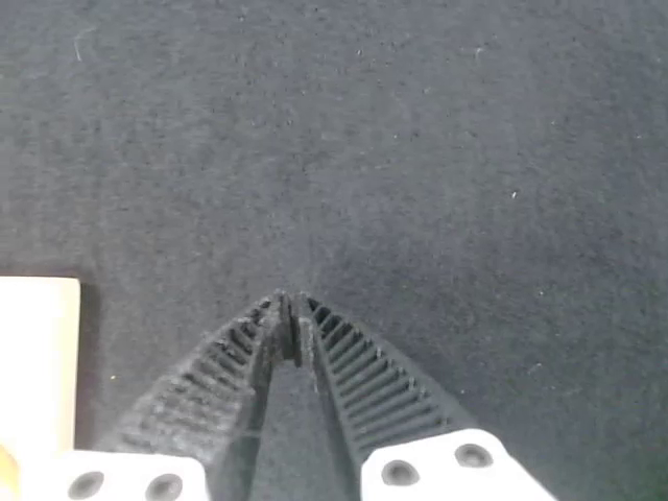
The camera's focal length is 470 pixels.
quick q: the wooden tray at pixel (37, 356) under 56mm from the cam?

No.

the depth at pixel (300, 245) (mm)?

145mm.

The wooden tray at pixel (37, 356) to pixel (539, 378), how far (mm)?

146mm.

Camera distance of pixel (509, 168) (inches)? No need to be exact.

6in.

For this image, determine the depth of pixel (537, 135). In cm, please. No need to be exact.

15cm.

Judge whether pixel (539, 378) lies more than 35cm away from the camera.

No.

